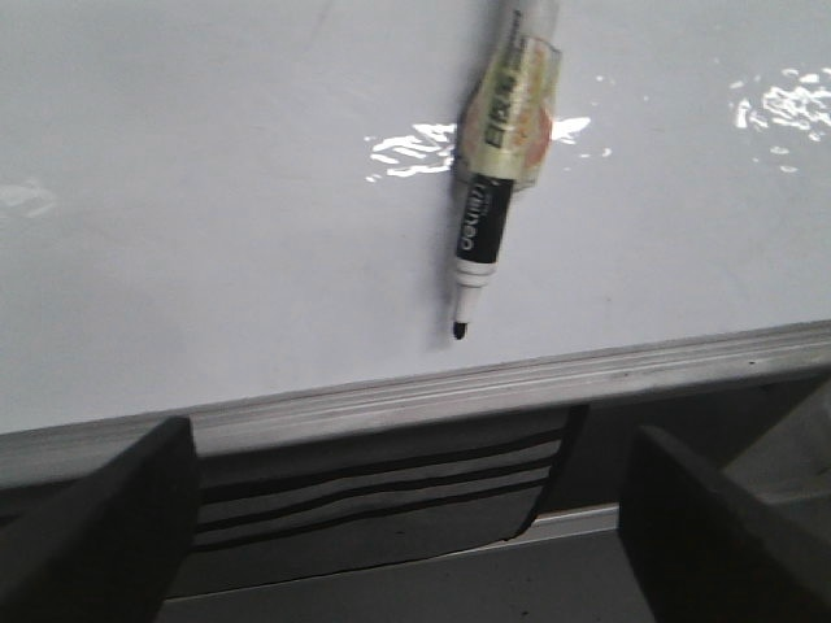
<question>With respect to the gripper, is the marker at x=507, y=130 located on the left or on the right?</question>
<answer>right</answer>
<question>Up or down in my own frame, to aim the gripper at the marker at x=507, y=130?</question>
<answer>up</answer>
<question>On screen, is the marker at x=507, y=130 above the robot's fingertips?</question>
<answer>yes</answer>
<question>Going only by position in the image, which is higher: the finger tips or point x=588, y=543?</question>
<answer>the finger tips</answer>
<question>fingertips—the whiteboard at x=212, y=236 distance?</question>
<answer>0.127 m</answer>
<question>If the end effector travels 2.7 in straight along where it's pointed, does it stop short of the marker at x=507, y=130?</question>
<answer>yes</answer>
